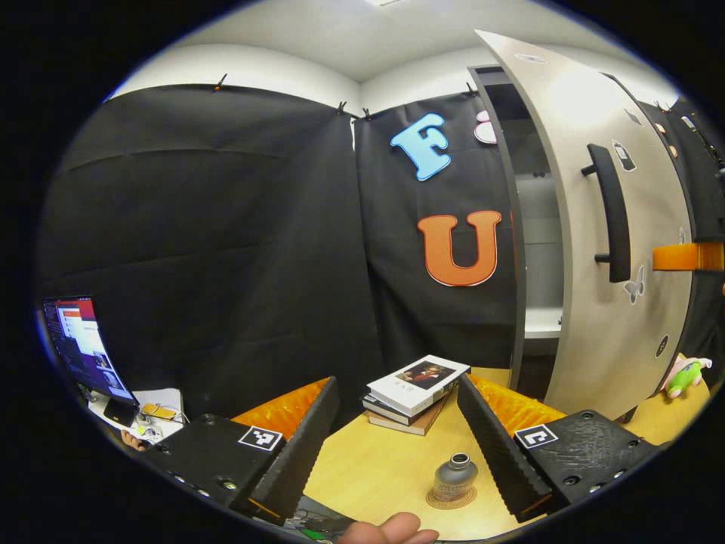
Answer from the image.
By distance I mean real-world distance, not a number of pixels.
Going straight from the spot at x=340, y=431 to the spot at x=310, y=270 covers 23.2 inches.
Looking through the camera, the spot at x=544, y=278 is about 20.0 inches away.
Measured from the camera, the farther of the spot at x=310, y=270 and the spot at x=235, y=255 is the spot at x=310, y=270.
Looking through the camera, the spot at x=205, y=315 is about 23.9 inches away.
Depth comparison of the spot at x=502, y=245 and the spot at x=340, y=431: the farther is the spot at x=502, y=245.
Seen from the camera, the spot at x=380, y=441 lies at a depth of 17.8 inches.
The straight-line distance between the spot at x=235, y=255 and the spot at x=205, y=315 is 9.0 inches.
